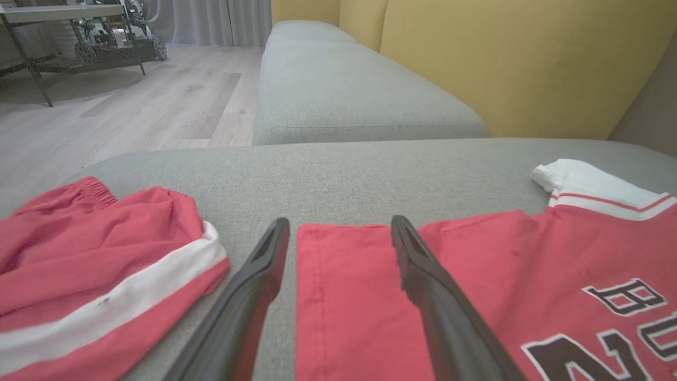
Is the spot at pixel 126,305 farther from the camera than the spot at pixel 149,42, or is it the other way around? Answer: My answer is the spot at pixel 149,42.
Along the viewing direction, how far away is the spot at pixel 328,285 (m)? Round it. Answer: 0.18 m.
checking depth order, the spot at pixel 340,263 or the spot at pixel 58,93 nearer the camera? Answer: The spot at pixel 340,263 is closest.
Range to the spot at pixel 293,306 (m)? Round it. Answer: Approximately 0.17 m.
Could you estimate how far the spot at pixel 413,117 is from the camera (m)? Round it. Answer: Estimated at 0.58 m.
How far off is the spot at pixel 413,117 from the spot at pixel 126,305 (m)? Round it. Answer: approx 0.58 m
